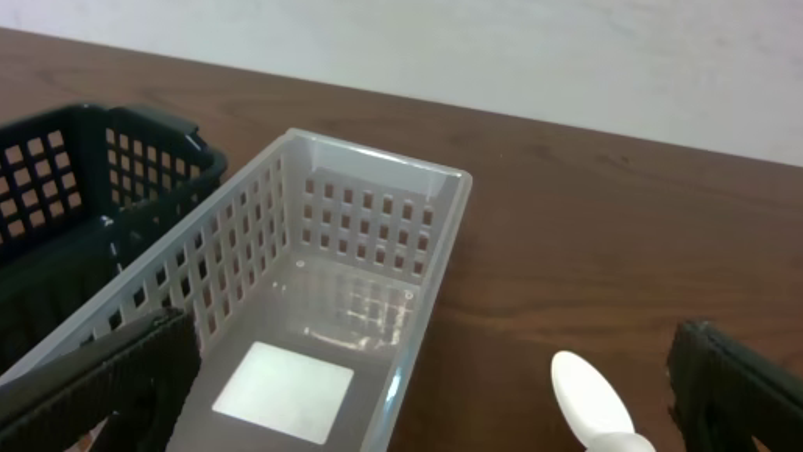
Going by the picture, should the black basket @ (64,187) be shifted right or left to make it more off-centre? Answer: left
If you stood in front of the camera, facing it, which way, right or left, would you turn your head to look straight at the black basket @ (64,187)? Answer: right
